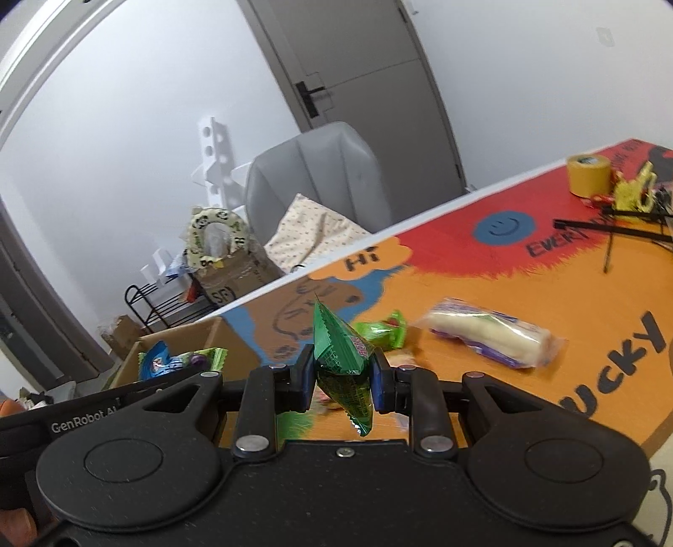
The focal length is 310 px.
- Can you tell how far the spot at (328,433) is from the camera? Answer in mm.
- 261 mm.
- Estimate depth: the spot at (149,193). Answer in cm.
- 168.8 cm.
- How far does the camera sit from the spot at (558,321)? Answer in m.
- 0.247 m.
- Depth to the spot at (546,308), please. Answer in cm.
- 26.5 cm.
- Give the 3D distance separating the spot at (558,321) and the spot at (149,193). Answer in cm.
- 213.5 cm.
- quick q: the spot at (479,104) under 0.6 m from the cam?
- No.
